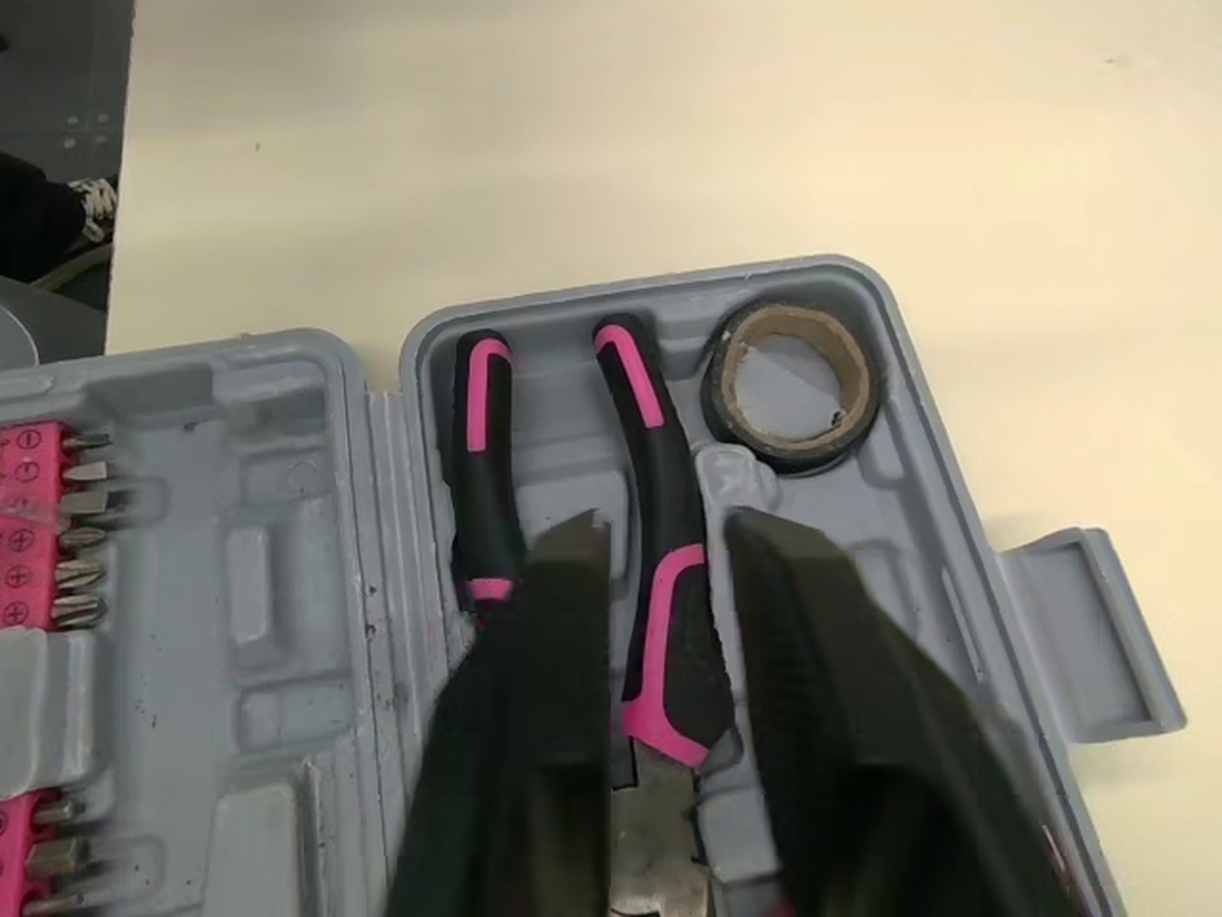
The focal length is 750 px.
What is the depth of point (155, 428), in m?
0.18
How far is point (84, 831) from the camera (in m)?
0.14
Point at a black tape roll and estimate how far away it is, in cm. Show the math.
Pixel: (760, 319)
Edges: (717, 343), (868, 429)
Size in the image = √((868 - 717)² + (429 - 343)²) = 174 px
Physical size ≈ 4.1 cm
Distance from the camera = focal length × physical size / size in the image = 750 × 4.1 / 174 = 17.7 cm
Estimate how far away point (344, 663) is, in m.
0.16
